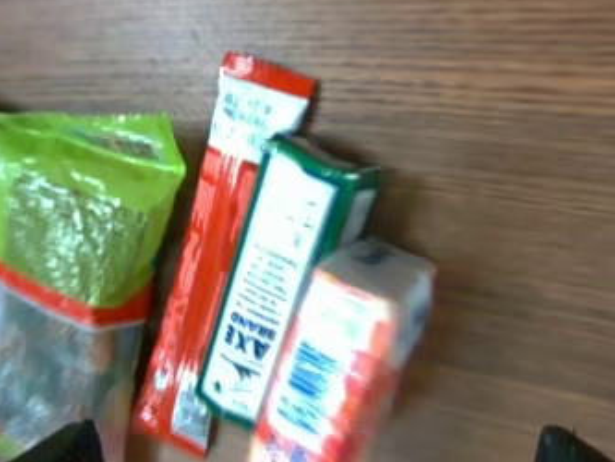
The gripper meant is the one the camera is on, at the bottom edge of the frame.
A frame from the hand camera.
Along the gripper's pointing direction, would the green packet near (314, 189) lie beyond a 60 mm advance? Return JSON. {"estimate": true}
